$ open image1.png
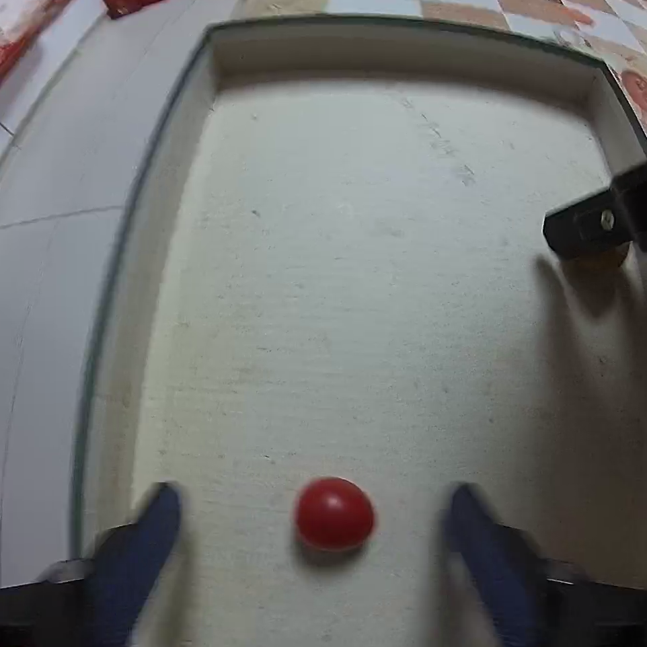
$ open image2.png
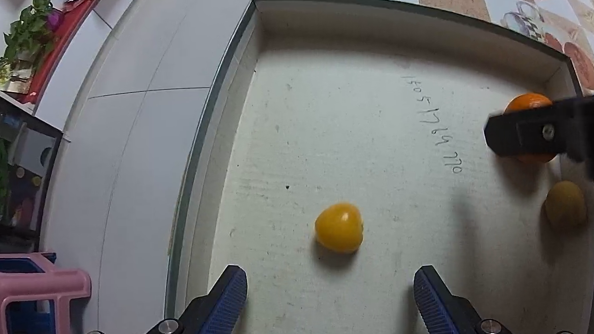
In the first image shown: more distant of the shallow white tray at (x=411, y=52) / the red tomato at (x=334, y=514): shallow white tray
